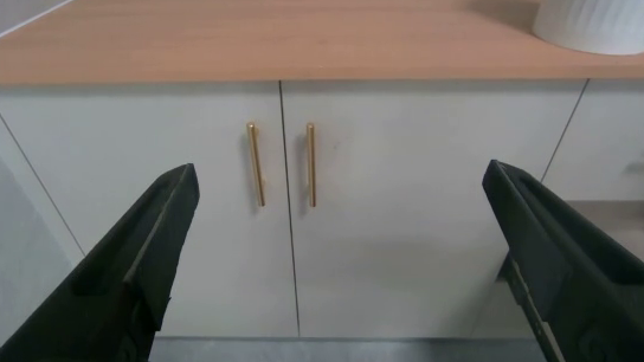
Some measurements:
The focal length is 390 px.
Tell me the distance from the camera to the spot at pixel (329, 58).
50.5 centimeters.

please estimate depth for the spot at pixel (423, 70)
49.0 centimeters.

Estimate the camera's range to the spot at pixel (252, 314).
87.5 centimeters.

